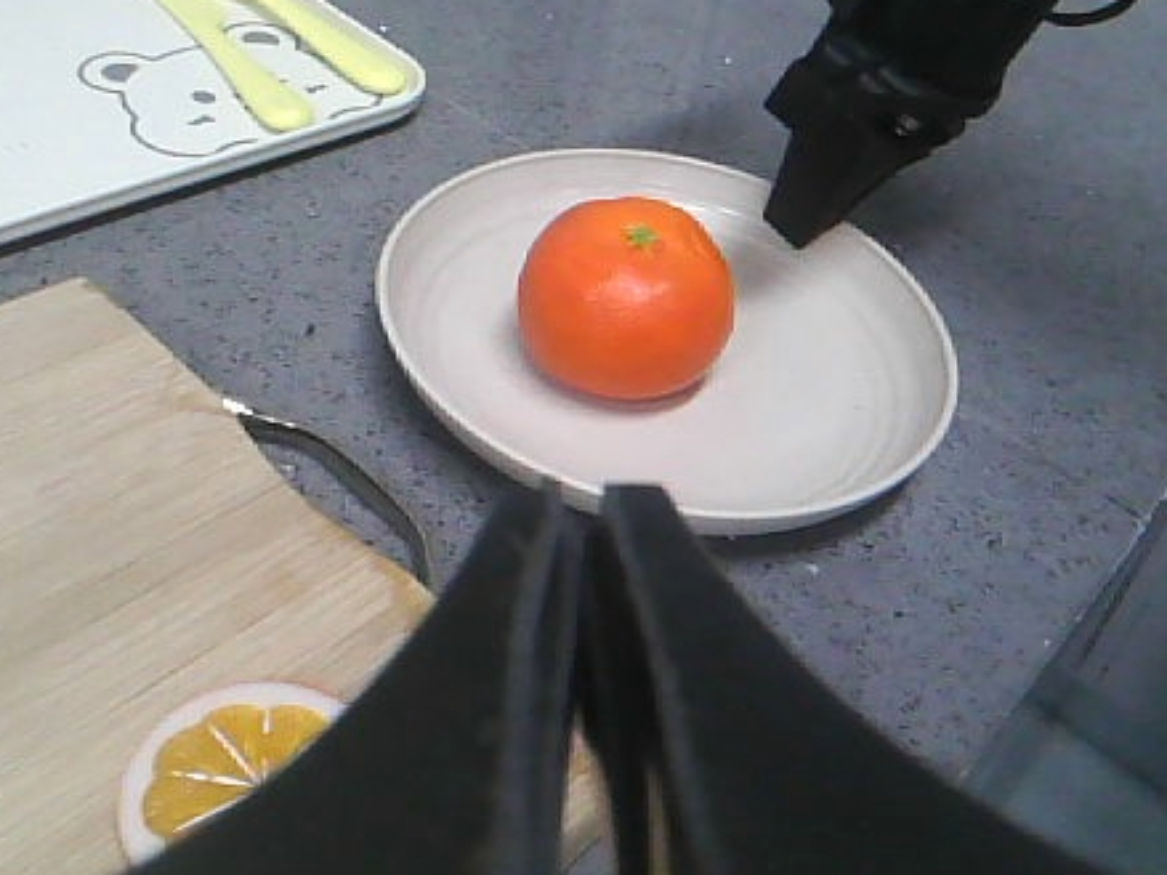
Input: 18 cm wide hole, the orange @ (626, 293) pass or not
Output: yep
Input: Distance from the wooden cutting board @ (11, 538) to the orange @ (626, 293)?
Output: My estimate is 7.4 in.
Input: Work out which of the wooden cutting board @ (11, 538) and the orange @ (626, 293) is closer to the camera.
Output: Pretty sure it's the wooden cutting board.
